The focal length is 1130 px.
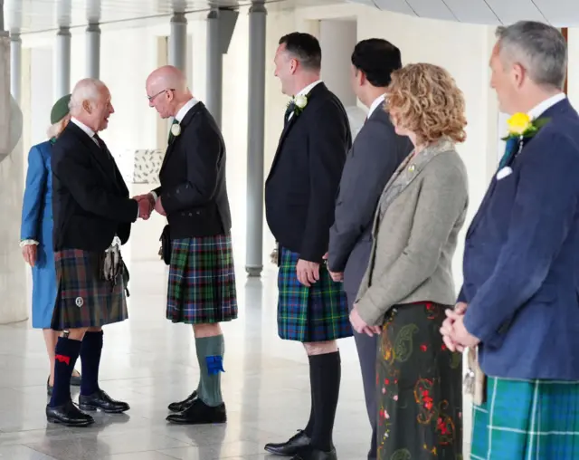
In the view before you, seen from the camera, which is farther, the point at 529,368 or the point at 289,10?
the point at 289,10

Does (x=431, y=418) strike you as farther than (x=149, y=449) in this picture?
No

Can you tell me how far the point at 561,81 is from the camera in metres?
2.76

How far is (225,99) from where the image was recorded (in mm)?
15445

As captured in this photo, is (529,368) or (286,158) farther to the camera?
(286,158)

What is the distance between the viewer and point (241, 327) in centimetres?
865

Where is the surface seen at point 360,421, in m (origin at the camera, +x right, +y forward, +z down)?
(0.34, 5.37, 0.91)

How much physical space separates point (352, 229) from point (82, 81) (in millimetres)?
1995

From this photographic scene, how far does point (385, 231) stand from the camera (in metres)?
3.41

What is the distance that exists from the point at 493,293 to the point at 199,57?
522 inches

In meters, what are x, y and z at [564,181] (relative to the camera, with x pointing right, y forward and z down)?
(0.63, 2.60, -0.11)

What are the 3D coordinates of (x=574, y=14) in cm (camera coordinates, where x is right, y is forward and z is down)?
(175, 696, -132)

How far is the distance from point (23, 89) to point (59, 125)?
14692 millimetres

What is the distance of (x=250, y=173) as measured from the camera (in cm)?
1309

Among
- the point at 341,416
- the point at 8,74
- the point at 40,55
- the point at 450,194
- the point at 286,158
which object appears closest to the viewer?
the point at 450,194

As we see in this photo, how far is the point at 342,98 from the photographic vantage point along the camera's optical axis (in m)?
14.2

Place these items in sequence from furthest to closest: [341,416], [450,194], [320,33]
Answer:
[320,33] > [341,416] > [450,194]

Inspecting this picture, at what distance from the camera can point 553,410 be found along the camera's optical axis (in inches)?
107

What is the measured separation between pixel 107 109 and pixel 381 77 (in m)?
1.78

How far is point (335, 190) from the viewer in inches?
172

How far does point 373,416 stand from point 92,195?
1.86m

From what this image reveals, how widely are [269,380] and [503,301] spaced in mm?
3896

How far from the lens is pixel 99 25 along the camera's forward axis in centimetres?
1606
